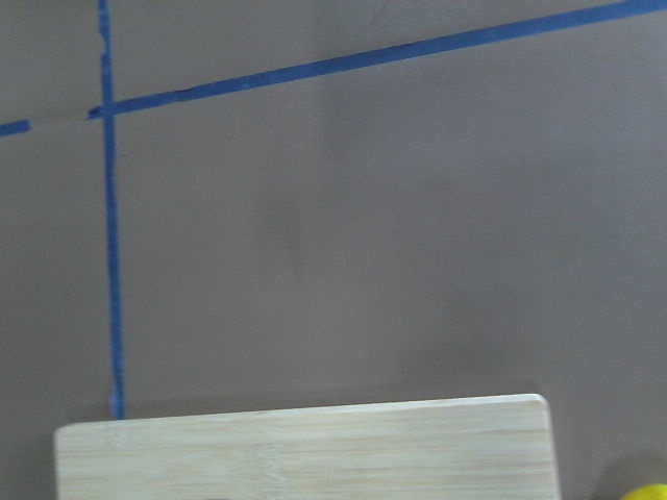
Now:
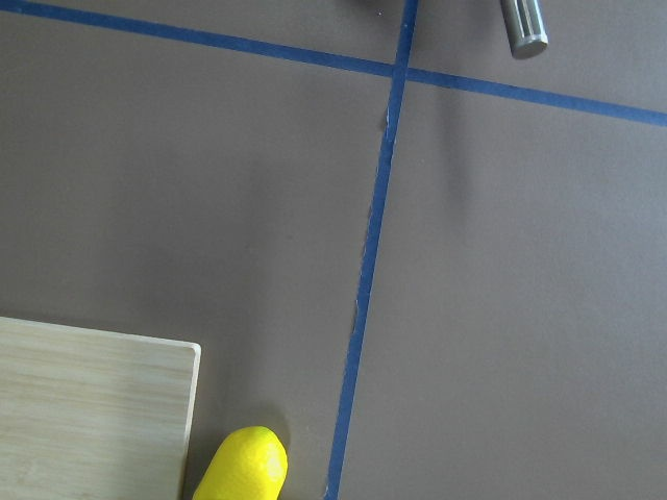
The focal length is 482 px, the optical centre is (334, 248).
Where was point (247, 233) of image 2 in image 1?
[558, 247]
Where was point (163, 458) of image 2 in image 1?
out of view
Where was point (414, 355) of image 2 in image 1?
out of view
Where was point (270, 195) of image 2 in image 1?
[573, 194]
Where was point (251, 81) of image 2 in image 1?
[510, 72]
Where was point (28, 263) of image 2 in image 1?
[318, 341]
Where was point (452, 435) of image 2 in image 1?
out of view
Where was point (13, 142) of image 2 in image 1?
[270, 218]
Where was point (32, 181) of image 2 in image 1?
[300, 253]
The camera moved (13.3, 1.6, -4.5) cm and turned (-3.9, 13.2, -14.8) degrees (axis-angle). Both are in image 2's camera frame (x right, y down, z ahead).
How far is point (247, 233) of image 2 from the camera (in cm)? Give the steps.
In image 1: (558, 247)
Lens distortion: small
Without the rotation = (558, 247) rotated by (3.9, -13.2, 14.8) degrees = (433, 255)
Parallax in x = 433 - 247 = 186 px
Pixels from centre = 433 - 334 = 99 px
Depth = (focal length * move right - pixels from centre * move ahead) / parallax = (482 * 13.3 - 99 * (-4.5)) / 186 = (6410.6 - (-445.5)) / 186 = 6856.1 / 186 = 36.9 cm
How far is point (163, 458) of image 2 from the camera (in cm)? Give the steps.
In image 1: out of view, so can't triangulate
Depth ~ 35.2 cm
